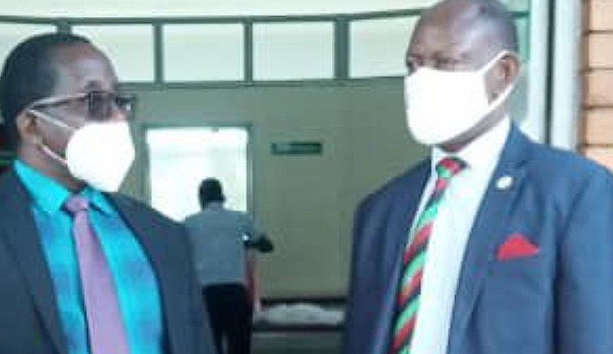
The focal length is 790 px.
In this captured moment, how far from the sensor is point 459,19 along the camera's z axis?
1.38 m

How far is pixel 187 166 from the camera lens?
293 inches

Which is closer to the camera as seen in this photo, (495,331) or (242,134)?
(495,331)

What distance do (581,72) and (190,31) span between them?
6036 millimetres

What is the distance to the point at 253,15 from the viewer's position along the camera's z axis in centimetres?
776

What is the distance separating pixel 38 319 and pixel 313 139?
6.22 meters

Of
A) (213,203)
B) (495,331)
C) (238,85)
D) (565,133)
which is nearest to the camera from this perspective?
(495,331)

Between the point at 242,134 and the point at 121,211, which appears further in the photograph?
the point at 242,134

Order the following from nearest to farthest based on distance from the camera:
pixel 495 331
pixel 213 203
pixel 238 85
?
1. pixel 495 331
2. pixel 213 203
3. pixel 238 85

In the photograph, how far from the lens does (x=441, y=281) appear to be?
4.44ft

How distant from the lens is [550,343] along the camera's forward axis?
128cm

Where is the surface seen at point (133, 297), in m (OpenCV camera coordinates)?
(-0.29, 0.20, 1.30)

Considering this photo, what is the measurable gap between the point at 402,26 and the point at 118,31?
104 inches

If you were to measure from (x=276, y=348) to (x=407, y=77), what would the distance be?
5.37m

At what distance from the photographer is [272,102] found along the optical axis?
737 cm

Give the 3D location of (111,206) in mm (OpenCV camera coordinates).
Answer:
(-347, 52, 1379)

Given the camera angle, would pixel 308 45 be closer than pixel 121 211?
No

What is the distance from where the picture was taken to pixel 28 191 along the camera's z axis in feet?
4.23

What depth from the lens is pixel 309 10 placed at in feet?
28.0

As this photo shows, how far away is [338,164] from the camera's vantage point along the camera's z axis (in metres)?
7.39

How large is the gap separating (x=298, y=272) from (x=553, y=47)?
5.77 m

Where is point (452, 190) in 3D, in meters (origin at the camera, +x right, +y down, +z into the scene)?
(0.26, 0.02, 1.41)

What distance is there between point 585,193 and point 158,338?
735 millimetres
